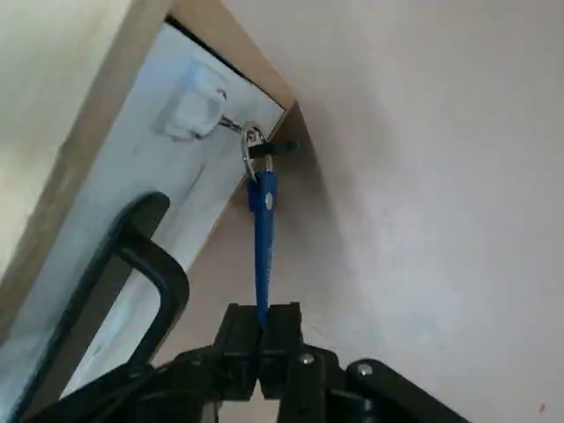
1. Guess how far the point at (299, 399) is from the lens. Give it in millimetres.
82 mm
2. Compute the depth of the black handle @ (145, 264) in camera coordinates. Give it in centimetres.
12.6 cm
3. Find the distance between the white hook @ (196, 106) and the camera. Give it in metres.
0.109 m
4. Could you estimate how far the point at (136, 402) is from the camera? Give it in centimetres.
9.0 cm
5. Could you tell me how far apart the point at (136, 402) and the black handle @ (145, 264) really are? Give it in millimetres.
49 mm
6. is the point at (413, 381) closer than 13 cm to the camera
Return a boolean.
false
